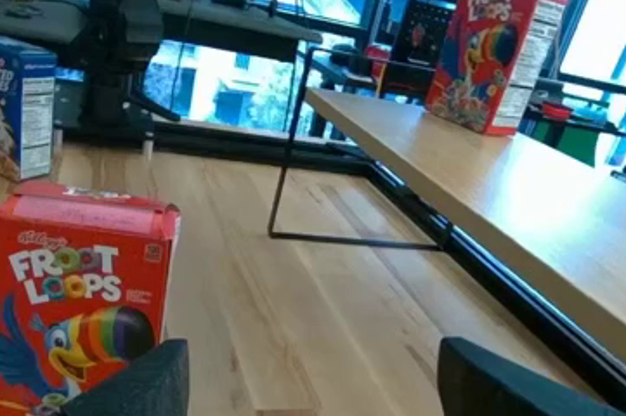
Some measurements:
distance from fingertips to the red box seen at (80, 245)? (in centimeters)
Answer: ~14.8 cm
